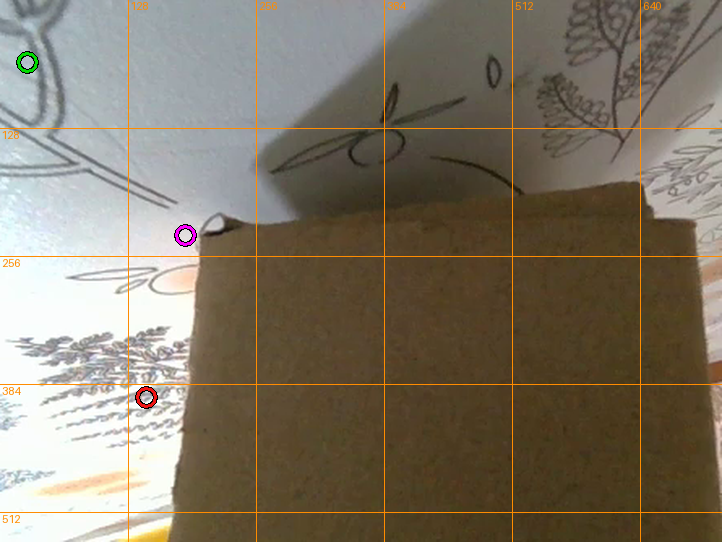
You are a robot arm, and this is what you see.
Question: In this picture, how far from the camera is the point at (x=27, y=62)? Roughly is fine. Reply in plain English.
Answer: Approximately 0.05 metres.

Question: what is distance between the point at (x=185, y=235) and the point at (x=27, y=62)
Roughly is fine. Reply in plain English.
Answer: Straight line: 0.03 metres.

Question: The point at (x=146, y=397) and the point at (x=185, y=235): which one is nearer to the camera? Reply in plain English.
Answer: The point at (x=185, y=235) is nearer.

